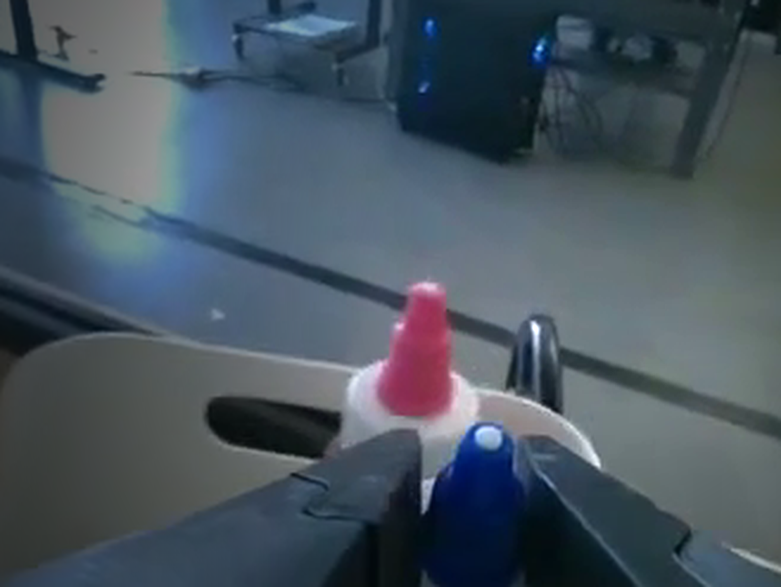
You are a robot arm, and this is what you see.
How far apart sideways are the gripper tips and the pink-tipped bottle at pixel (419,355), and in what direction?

0.008 m to the left or so.

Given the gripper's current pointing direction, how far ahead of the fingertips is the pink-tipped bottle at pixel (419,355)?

Roughly 0.039 m.

